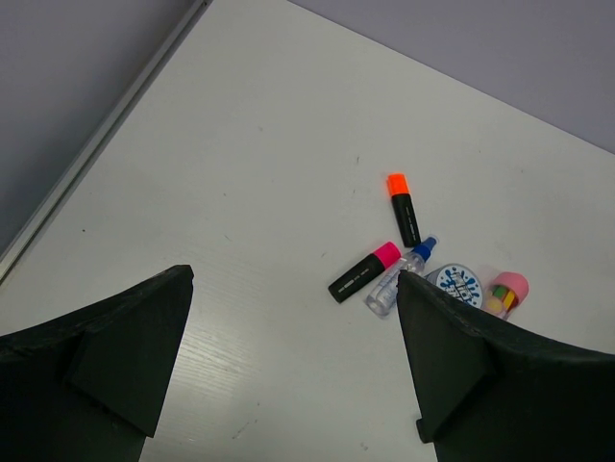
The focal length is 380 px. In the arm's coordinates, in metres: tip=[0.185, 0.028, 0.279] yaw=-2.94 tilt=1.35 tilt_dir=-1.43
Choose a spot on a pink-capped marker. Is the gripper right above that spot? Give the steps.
Pink-capped marker: at (385, 255)
Going straight down, the gripper lands at: (229, 364)
Error right in the image ≈ 0.174 m
Error up in the image ≈ 0.133 m
Image right, in the arm's axes = (cos(yaw), sin(yaw)) = (cos(-2.94), sin(-2.94)) = (-0.980, -0.200)
Image up, in the arm's axes = (-sin(yaw), cos(yaw)) = (0.200, -0.980)
Move = error right · image right + error up · image up = 0.174 · (-0.980, -0.200) + 0.133 · (0.200, -0.980) = (-0.144, -0.165) m
Goal = tip + move = (0.185, 0.028) + (-0.144, -0.165) = (0.041, -0.137) m
Distance to move = √((-0.144)² + (-0.165)²) = 0.219 m
Lined up (within 0.02 m)? 0.219 ≥ 0.02, so no
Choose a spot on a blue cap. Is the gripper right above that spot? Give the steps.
Blue cap: at (424, 249)
Going straight down, the gripper lands at: (229, 364)
Error right in the image ≈ 0.225 m
Error up in the image ≈ 0.144 m
Image right, in the arm's axes = (cos(yaw), sin(yaw)) = (cos(-2.94), sin(-2.94)) = (-0.980, -0.200)
Image up, in the arm's axes = (-sin(yaw), cos(yaw)) = (0.200, -0.980)
Move = error right · image right + error up · image up = 0.225 · (-0.980, -0.200) + 0.144 · (0.200, -0.980) = (-0.192, -0.186) m
Goal = tip + move = (0.185, 0.028) + (-0.192, -0.186) = (-0.007, -0.158) m
Distance to move = √((-0.192)² + (-0.186)²) = 0.267 m
Lined up (within 0.02 m)? 0.267 ≥ 0.02, so no
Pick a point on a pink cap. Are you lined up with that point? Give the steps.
Pink cap: at (513, 281)
Going straight down, the gripper lands at: (229, 364)
Error right in the image ≈ 0.339 m
Error up in the image ≈ 0.108 m
Image right, in the arm's axes = (cos(yaw), sin(yaw)) = (cos(-2.94), sin(-2.94)) = (-0.980, -0.200)
Image up, in the arm's axes = (-sin(yaw), cos(yaw)) = (0.200, -0.980)
Move = error right · image right + error up · image up = 0.339 · (-0.980, -0.200) + 0.108 · (0.200, -0.980) = (-0.311, -0.174) m
Goal = tip + move = (0.185, 0.028) + (-0.311, -0.174) = (-0.126, -0.146) m
Distance to move = √((-0.311)² + (-0.174)²) = 0.356 m
Lined up (within 0.02 m)? 0.356 ≥ 0.02, so no
